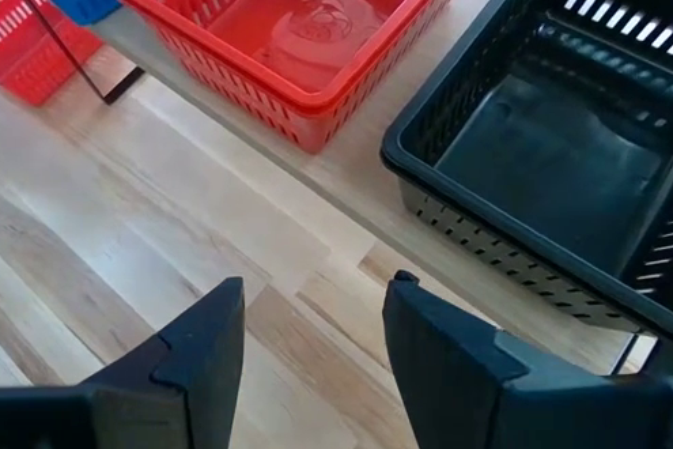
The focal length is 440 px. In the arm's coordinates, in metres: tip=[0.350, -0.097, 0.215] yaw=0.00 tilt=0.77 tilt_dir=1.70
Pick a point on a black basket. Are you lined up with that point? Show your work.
Black basket: pixel (544, 142)
Spot straight below the gripper: (327, 366)
Gap right in the picture ≈ 0.101 m
Gap up in the picture ≈ 0.082 m
Picture right, in the arm's axes = (cos(yaw), sin(yaw)) = (cos(0.00), sin(0.00)) = (1.000, 0.000)
Picture up, in the arm's axes = (-sin(yaw), cos(yaw)) = (0.000, 1.000)
Move = gap right × picture right + gap up × picture up = 0.101 × (1.000, 0.000) + 0.082 × (0.000, 1.000) = (0.101, 0.082) m
New position = tip + move = (0.350, -0.097) + (0.101, 0.082) = (0.451, -0.015) m
Distance to move = √(0.101² + 0.082²) = 0.130 m
Lined up (within 0.02 m)? 0.130 ≥ 0.02, so no
